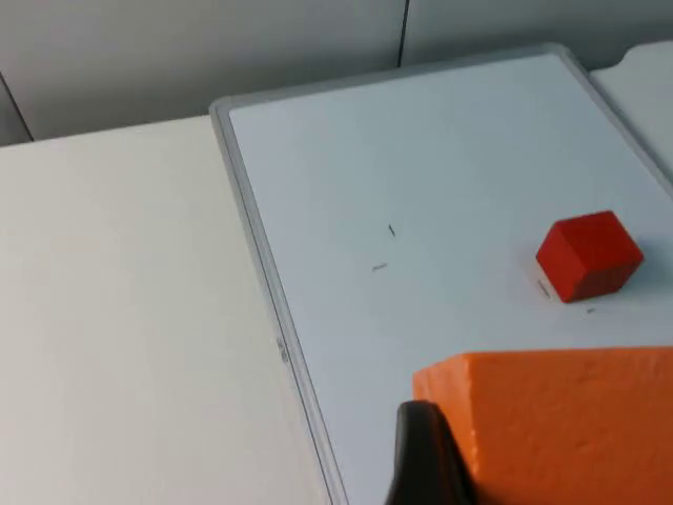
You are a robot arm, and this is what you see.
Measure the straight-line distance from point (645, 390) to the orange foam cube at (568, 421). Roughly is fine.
13 millimetres
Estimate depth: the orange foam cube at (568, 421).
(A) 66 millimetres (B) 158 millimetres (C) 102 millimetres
C
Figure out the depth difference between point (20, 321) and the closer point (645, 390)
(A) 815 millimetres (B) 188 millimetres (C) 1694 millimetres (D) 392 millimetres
D
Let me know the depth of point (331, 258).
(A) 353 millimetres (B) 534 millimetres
B
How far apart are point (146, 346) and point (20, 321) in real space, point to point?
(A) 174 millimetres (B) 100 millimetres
B
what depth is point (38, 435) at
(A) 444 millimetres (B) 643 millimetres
A
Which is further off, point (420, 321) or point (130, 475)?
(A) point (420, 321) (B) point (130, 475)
A
